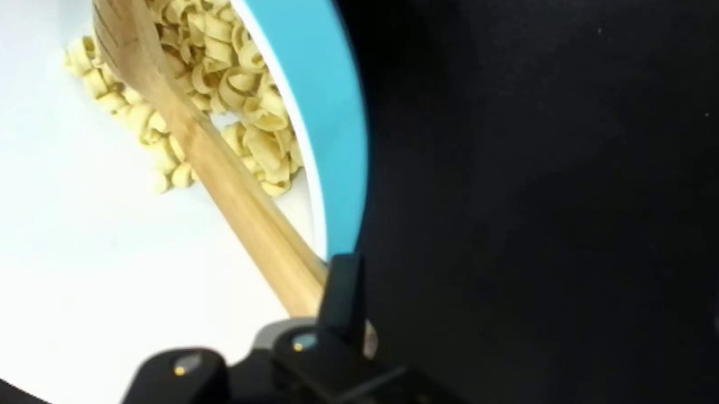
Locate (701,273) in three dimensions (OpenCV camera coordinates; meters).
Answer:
(0.193, 0.040, 0.354)

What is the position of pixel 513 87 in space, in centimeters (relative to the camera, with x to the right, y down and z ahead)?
(8.3, -6.2, 34.9)

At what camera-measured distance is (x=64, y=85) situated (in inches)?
16.91

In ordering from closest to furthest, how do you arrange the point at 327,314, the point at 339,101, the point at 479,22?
the point at 327,314, the point at 339,101, the point at 479,22

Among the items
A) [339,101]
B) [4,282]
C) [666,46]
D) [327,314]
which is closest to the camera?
[327,314]

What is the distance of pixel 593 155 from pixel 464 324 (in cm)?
15.3

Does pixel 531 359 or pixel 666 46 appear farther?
pixel 531 359

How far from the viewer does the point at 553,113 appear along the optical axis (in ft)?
1.14

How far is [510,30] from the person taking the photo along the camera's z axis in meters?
0.34

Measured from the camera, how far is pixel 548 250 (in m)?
0.39

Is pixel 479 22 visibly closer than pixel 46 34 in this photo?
Yes

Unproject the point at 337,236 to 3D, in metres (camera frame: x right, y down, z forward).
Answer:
(-0.007, 0.013, 0.238)

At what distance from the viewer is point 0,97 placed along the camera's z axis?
0.41 m

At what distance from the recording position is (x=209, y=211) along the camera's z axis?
0.44m

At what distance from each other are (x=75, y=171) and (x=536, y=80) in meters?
0.29

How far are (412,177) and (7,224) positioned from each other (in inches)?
9.50

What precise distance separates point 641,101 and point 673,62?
2.5 cm

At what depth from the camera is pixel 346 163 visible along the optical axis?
227 millimetres

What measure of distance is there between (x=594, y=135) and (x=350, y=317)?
10.15 inches

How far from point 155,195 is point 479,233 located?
8.46 inches

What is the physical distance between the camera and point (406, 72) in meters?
0.37

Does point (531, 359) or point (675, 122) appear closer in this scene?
point (675, 122)

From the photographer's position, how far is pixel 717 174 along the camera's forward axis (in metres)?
0.33
